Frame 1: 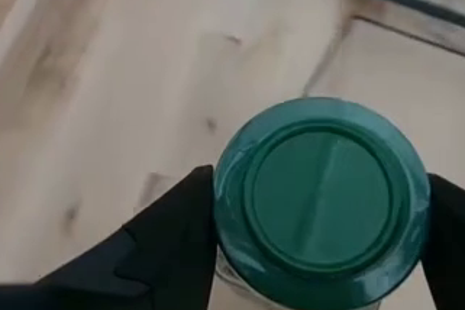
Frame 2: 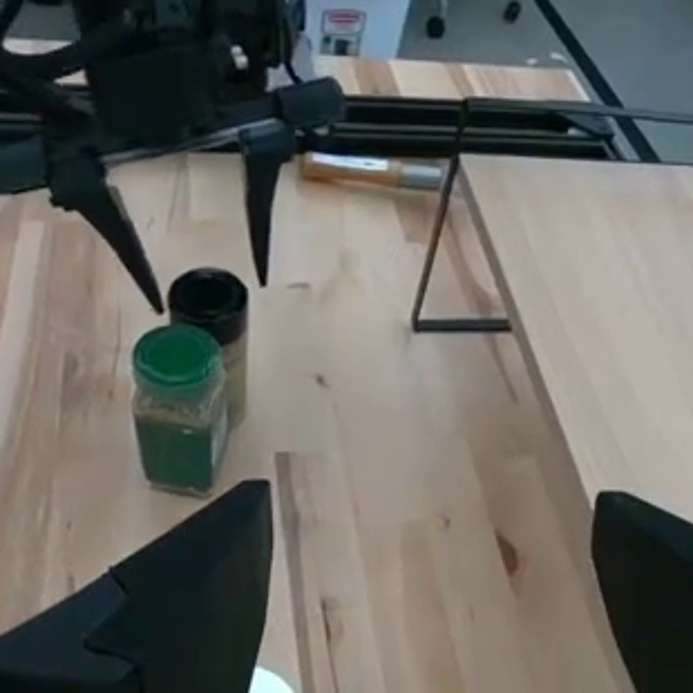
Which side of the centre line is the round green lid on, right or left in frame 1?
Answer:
right
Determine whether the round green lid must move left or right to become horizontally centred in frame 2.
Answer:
right
